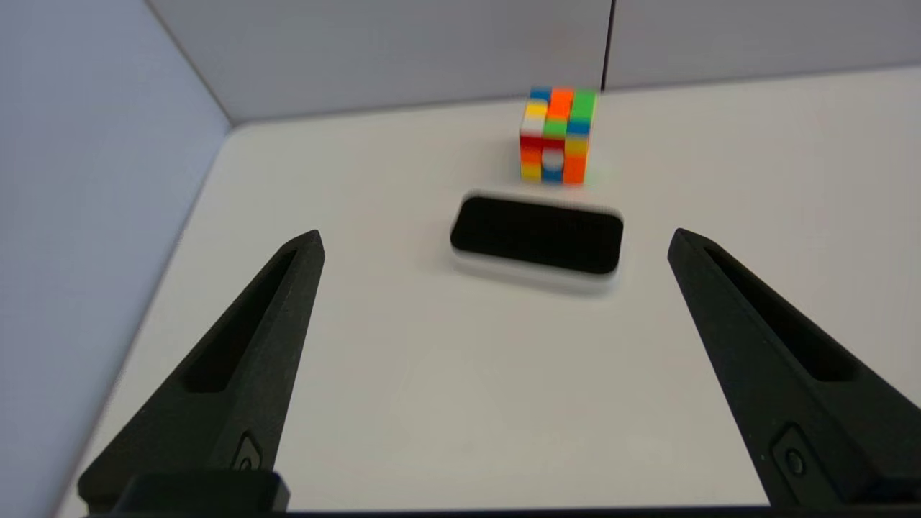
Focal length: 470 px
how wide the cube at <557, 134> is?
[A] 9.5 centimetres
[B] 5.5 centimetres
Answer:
B
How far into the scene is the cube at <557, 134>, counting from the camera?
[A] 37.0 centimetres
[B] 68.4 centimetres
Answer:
A
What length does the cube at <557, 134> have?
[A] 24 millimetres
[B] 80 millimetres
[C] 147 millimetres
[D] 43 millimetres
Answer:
B
